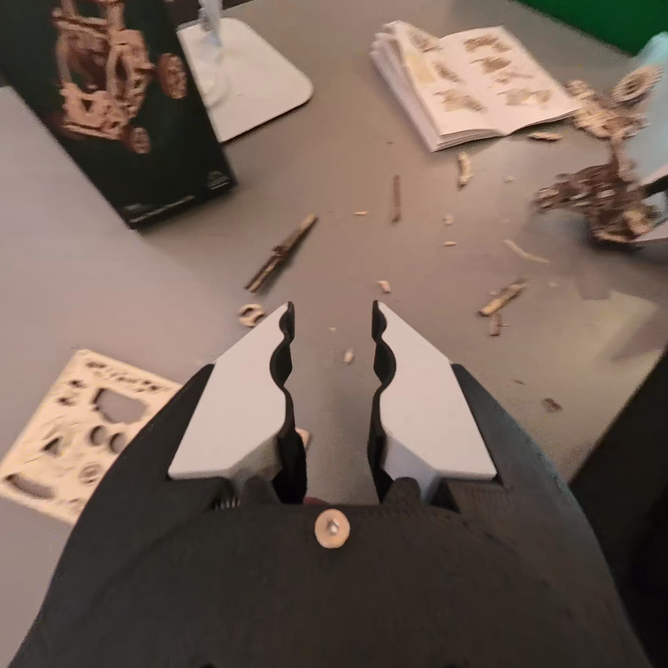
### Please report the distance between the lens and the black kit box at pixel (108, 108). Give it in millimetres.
167

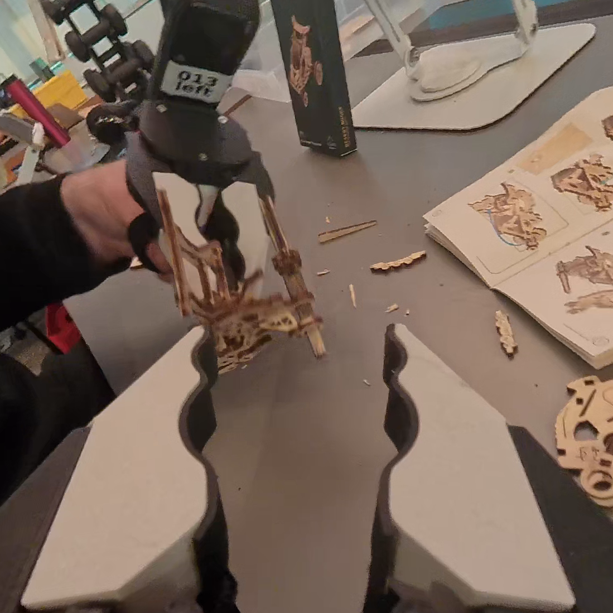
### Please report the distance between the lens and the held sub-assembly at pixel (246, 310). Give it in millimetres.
214

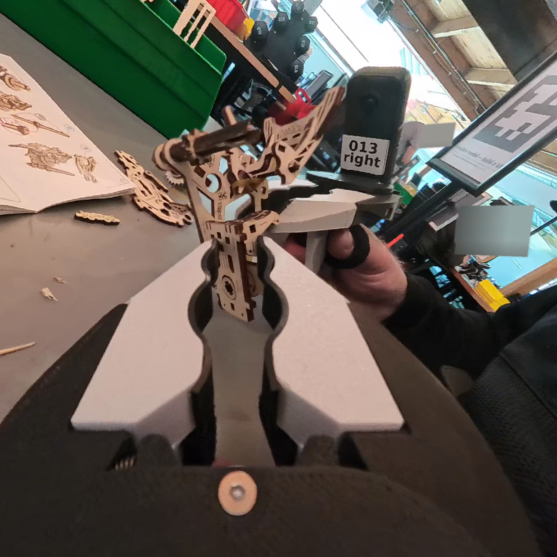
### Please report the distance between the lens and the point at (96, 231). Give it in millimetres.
207

